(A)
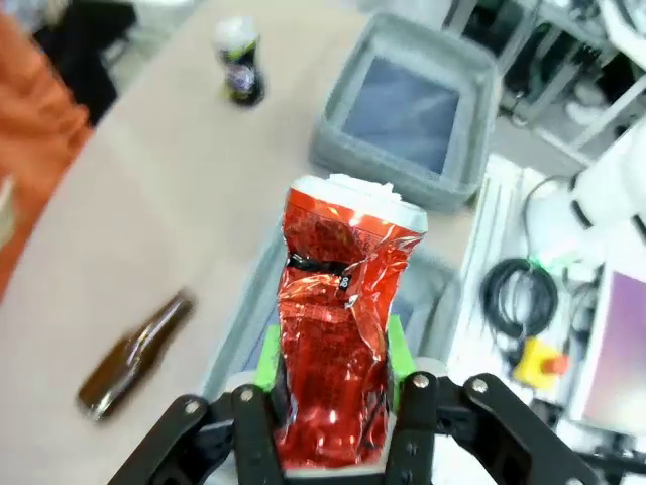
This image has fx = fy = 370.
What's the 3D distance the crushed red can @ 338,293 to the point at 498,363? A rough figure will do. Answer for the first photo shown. ~57 cm.
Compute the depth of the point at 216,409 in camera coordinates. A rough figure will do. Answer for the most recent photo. ~10 cm.
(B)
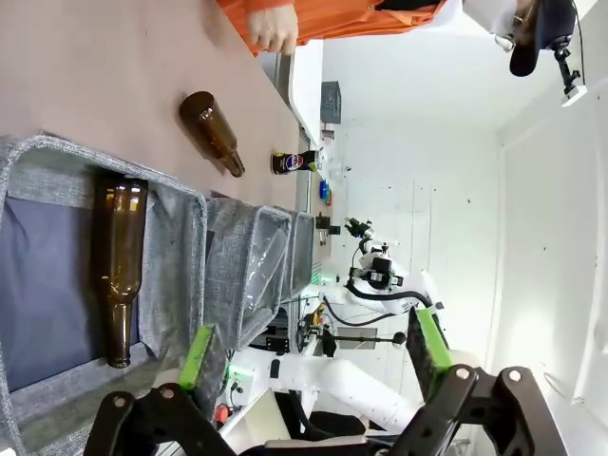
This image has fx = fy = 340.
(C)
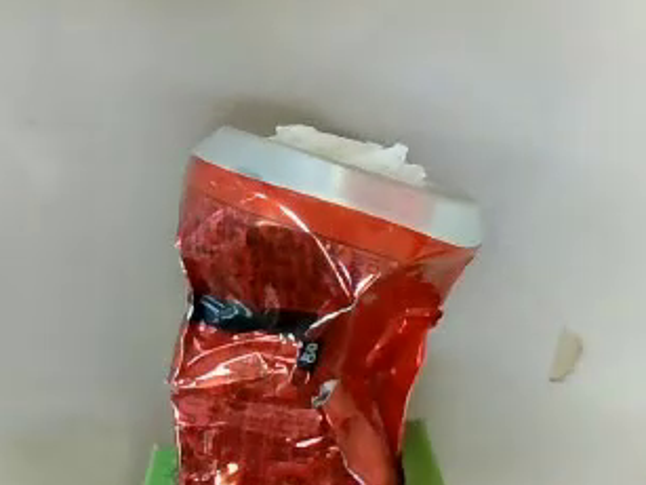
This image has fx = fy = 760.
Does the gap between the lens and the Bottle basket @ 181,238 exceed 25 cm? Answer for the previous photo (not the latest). Yes.
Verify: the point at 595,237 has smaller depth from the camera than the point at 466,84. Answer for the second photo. Yes.
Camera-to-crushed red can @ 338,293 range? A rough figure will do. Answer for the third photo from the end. ~13 cm.
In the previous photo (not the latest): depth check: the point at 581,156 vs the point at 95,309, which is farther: The point at 581,156.
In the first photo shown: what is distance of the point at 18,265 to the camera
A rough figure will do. ~40 cm.
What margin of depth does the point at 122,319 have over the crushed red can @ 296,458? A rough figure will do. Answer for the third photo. ~3 cm.
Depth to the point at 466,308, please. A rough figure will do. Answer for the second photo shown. ~360 cm.
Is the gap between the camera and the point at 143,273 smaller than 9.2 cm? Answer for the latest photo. No.
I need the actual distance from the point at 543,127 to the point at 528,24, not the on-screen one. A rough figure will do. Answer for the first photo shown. ~71 cm.
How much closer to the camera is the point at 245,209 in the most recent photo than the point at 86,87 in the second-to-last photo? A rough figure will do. 14 cm.
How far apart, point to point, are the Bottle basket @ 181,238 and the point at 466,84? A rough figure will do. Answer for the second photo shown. ~297 cm.
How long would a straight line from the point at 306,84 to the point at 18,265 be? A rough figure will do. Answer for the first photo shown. ~53 cm.
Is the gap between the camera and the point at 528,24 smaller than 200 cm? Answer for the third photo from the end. Yes.
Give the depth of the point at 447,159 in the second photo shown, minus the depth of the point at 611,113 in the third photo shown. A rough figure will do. 341 cm.
